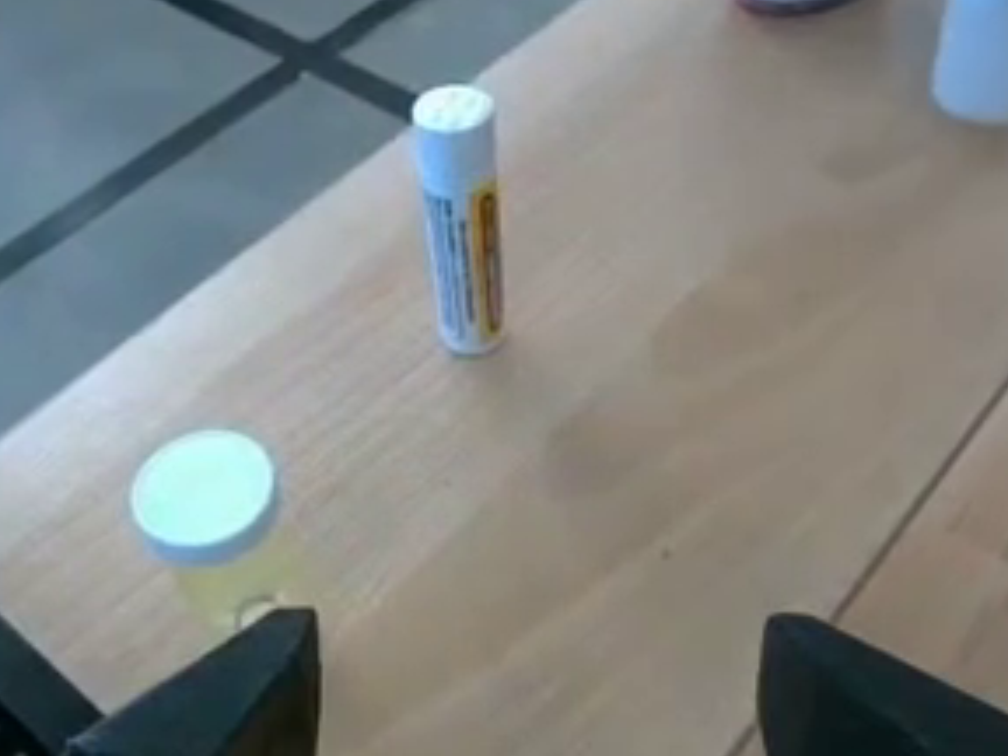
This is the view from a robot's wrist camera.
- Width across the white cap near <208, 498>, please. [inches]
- I'd put it at 1.1 in.
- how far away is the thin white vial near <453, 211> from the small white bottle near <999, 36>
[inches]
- 7.0 in
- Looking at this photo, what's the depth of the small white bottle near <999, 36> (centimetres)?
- Close to 32.1 cm.
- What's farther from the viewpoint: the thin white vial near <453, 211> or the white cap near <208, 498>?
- The thin white vial is the more distant one.
